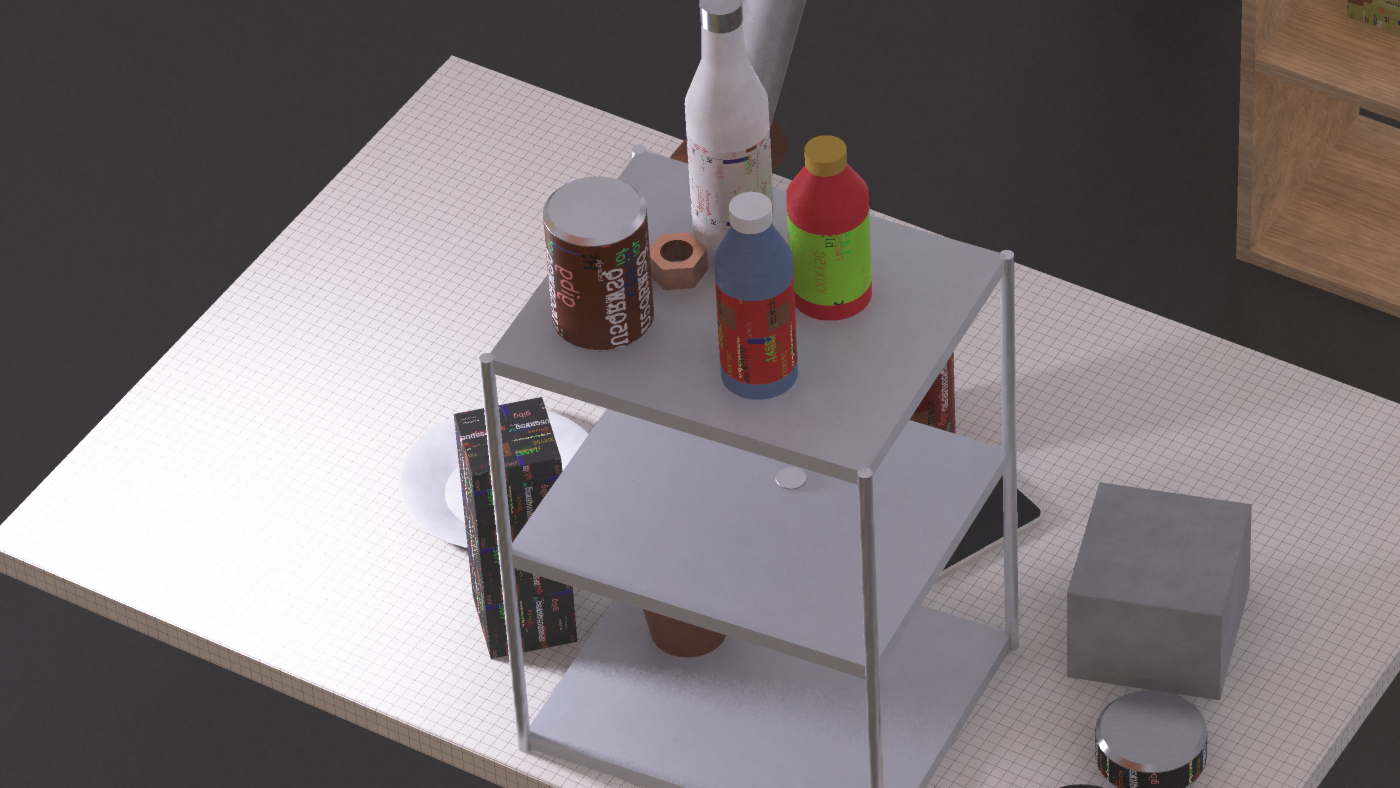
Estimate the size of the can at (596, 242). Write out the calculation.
True size ≈ 12.6 cm
Edges: (591, 177), (606, 350)
Size in pixels = √((606 − 591)² + (350 − 177)²) = 174 px
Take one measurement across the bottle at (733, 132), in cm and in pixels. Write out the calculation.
True size ≈ 5.9 cm
Edges: (687, 135), (769, 130)
Size in pixels = √((769 − 687)² + (135 − 130)²) = 82 px
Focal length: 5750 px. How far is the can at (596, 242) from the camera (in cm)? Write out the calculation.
Depth = focal length × true size ÷ size in pixels = 5750 × 12.6 ÷ 174 = 416.4 cm
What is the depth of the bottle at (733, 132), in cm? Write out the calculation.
Depth = focal length × true size ÷ size in pixels = 5750 × 5.9 ÷ 82 = 413.7 cm
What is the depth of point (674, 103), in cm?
619.4
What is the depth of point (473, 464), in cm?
436.8
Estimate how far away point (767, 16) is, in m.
4.594
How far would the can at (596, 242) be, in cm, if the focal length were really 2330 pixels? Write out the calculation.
Depth = focal length × true size ÷ size in pixels = 2330 × 12.6 ÷ 174 = 168.7 cm
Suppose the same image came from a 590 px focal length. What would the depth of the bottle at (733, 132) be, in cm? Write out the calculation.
Depth = focal length × true size ÷ size in pixels = 590 × 5.9 ÷ 82 = 42.5 cm
